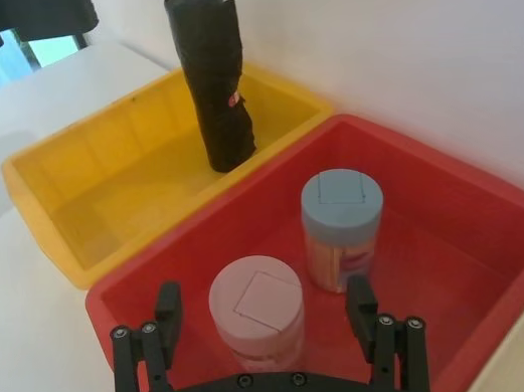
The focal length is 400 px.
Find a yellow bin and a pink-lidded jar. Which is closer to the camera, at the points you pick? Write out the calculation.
Yellow bin: at (75, 199), depth ≈ 39.7 cm
Pink-lidded jar: at (255, 308), depth ≈ 20.3 cm
Compare the depths: 20.3 < 39.7
Closer: pink-lidded jar
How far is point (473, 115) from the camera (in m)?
0.27
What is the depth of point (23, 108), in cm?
54.3
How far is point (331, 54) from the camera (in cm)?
33.0
